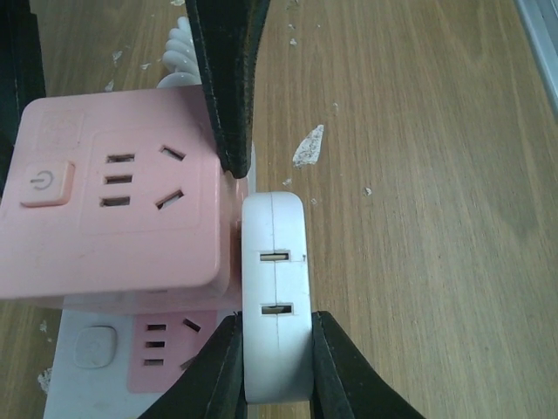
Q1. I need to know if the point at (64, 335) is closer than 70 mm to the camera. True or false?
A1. false

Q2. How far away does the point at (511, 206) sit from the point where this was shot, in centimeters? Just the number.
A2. 16.9

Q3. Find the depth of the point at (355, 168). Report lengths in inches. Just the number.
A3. 7.2

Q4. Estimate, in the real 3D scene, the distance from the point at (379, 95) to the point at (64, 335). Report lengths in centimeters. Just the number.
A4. 19.6

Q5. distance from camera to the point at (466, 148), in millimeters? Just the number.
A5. 182

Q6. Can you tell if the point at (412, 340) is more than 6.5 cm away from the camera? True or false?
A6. true

